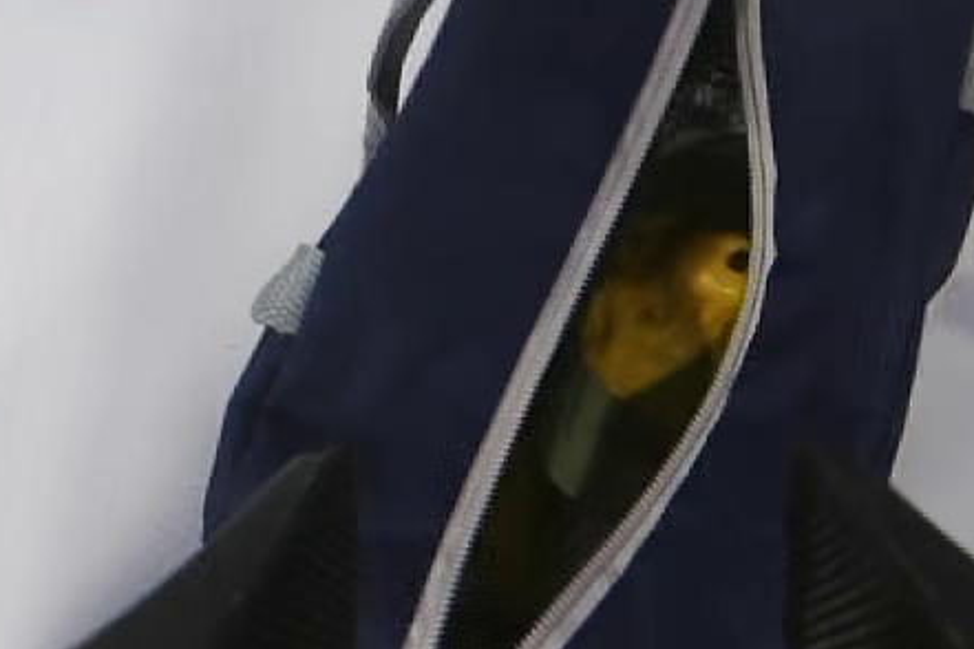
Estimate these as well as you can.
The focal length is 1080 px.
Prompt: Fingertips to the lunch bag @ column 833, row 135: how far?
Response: 14.1 cm

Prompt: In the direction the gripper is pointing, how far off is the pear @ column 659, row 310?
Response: 17.5 cm

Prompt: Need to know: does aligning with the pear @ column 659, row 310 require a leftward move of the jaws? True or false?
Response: false

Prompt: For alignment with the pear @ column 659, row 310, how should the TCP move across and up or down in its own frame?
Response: right by 3.0 cm and down by 5.6 cm

